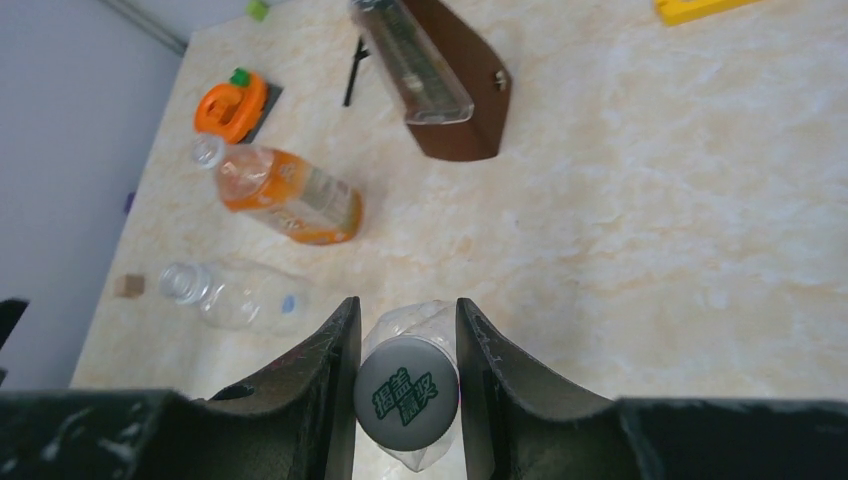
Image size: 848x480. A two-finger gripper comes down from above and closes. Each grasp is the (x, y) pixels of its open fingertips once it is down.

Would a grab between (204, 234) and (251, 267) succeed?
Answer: No

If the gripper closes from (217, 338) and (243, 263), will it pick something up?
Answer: No

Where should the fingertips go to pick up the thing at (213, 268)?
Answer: [[186, 333], [228, 247]]

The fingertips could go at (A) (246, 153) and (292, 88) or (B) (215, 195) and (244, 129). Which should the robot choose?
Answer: B

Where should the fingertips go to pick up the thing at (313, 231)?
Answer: [[210, 196], [254, 132]]

